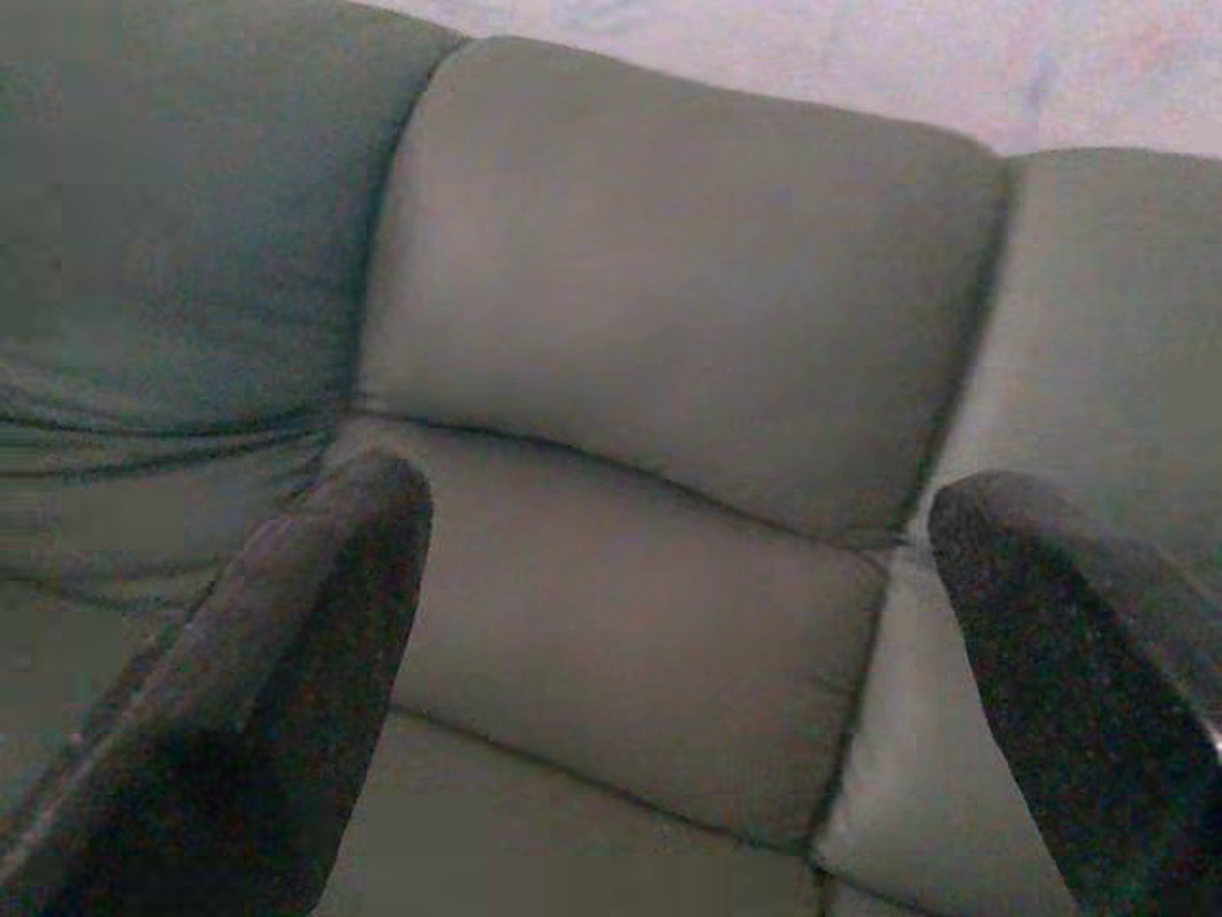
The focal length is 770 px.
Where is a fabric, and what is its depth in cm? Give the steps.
Position in the image: (707, 287)
Opposite edges: (383, 213), (963, 353)
Span in the image = sqrt((963 - 383)^2 + (353 - 213)^2) = 597 px
True span ≈ 48.9 cm
Depth = focal length * true span / span in the image = 770 * 48.9 / 597 = 63.1 cm
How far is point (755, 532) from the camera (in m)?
0.641
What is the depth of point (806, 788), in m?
0.625
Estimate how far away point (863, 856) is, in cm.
59.9
